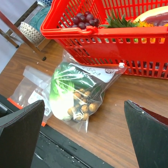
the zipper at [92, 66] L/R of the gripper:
Right
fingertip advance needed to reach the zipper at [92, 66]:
22.6 centimetres
